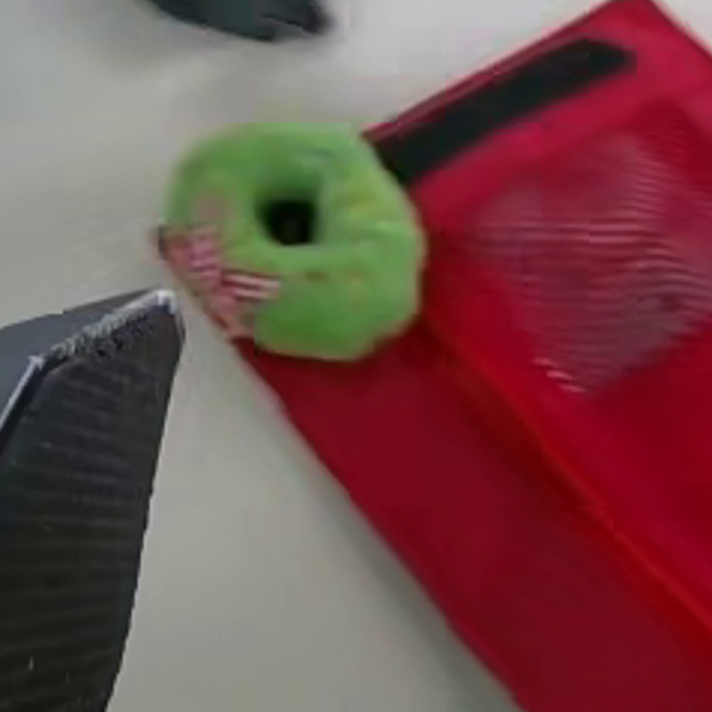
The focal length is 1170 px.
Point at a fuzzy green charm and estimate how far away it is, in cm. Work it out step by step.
Location: (297, 237)
Endpoints: (167, 224), (422, 254)
Size in pixels = √((422 − 167)² + (254 − 224)²) = 257 px
True size ≈ 6.9 cm
Distance from the camera = focal length × true size / size in pixels = 1170 × 6.9 / 257 = 31.4 cm
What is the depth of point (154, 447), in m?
0.097
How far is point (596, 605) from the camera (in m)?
0.269
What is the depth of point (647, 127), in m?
0.350
